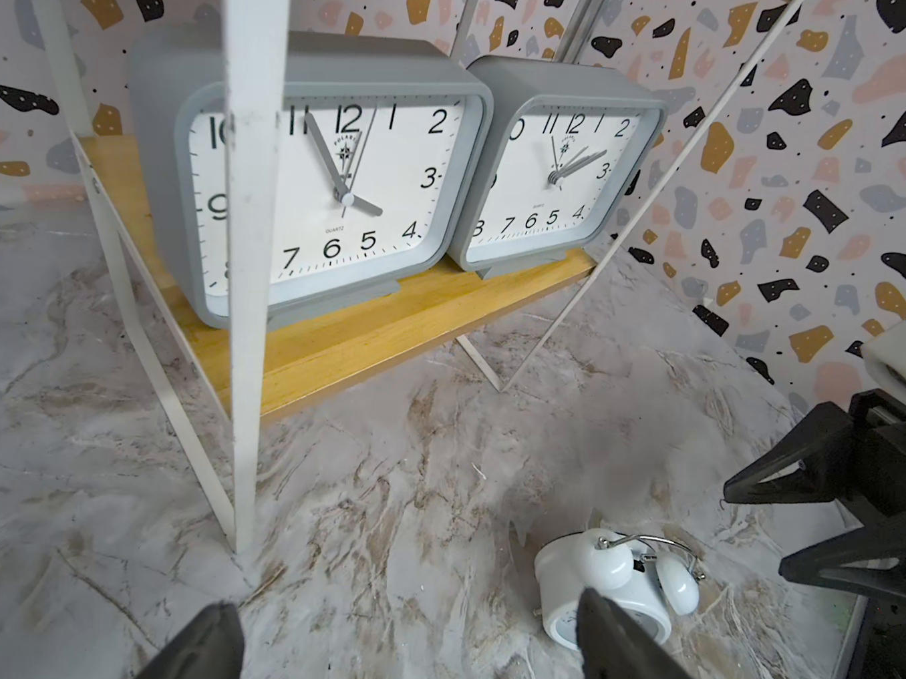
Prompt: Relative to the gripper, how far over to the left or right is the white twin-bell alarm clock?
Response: right 12.0 cm

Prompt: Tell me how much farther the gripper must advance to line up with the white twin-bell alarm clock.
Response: 13.7 cm

